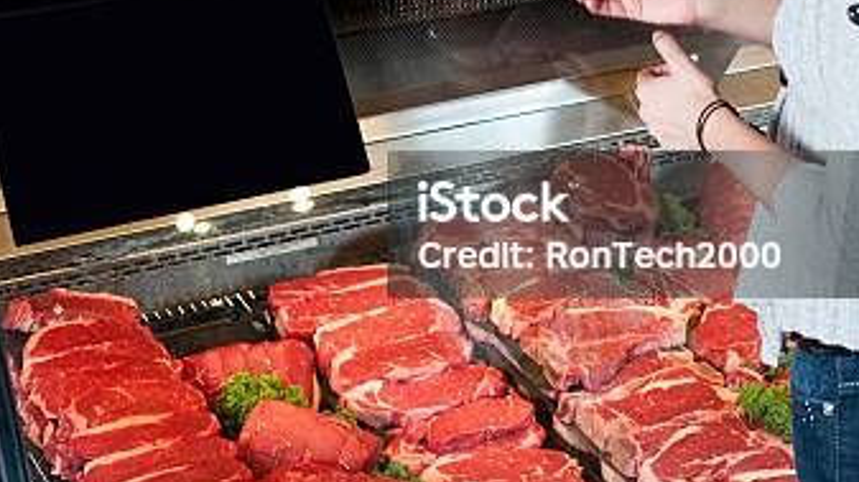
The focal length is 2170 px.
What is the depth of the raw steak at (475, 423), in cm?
249.6
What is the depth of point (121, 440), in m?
2.377
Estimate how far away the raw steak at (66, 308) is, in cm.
239.3
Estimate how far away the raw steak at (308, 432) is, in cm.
244.5
